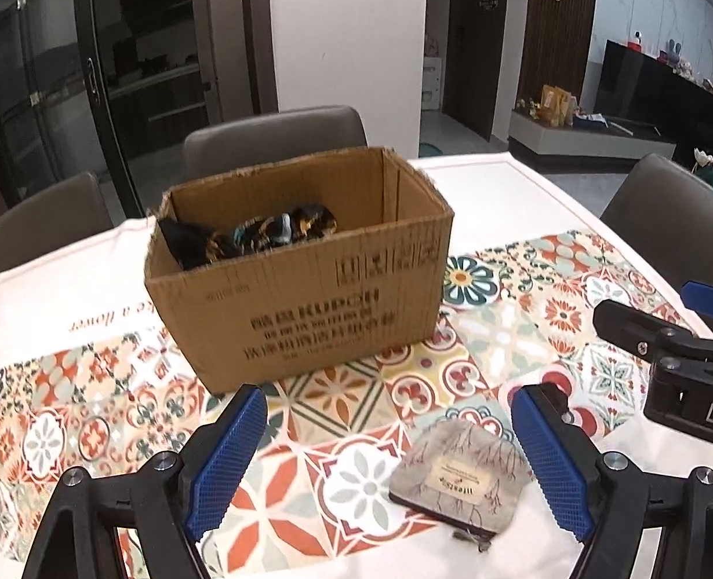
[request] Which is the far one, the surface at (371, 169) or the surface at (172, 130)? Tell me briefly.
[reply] The surface at (172, 130) is deeper.
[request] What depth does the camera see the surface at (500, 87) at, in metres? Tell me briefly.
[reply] 2.32 m or so.
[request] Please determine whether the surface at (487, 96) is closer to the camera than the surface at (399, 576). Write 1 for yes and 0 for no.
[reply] 0
